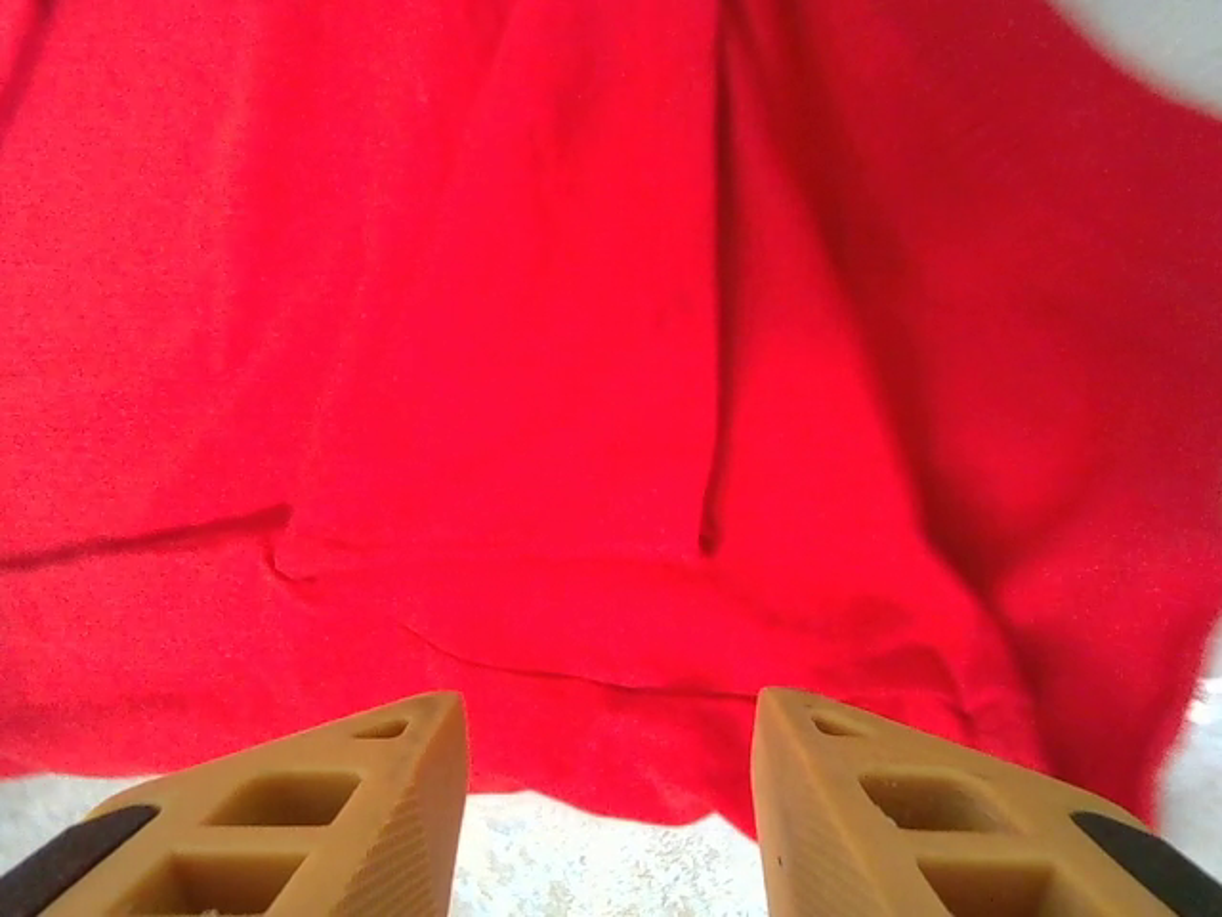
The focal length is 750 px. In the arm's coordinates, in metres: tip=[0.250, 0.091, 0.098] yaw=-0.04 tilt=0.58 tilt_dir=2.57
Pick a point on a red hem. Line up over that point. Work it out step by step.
Red hem: pixel (631, 574)
Spot straight below the gripper: (796, 554)
Gap right in the image ≈ -0.040 m
Gap up in the image ≈ -0.012 m
Image right, in the arm's axes = (cos(yaw), sin(yaw)) = (cos(-0.04), sin(-0.04)) = (0.999, -0.040)
Image up, in the arm's axes = (-sin(yaw), cos(yaw)) = (0.040, 0.999)
Move = gap right * image right + gap up * image up = -0.040 * (0.999, -0.040) + (-0.012) * (0.040, 0.999) = (-0.040, -0.010) m
Goal = tip + move = (0.250, 0.091) + (-0.040, -0.010) = (0.210, 0.081) m
Length of the move = sqrt((-0.040)^2 + (-0.010)^2) = 0.041 m
Lined up before moving (within 0.02 m)? 0.041 >= 0.02, so no
